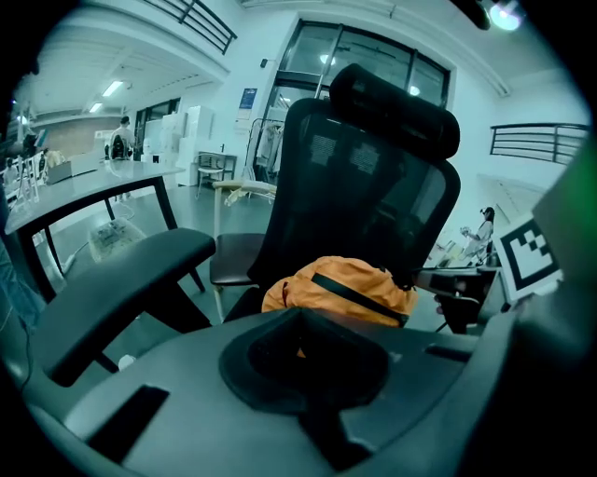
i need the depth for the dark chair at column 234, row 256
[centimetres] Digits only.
55.9
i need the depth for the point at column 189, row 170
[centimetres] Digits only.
226.8
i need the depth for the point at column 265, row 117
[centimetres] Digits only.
230.1
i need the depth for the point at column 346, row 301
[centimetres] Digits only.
19.2
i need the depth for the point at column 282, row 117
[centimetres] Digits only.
231.4
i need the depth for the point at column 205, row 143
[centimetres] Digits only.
234.2
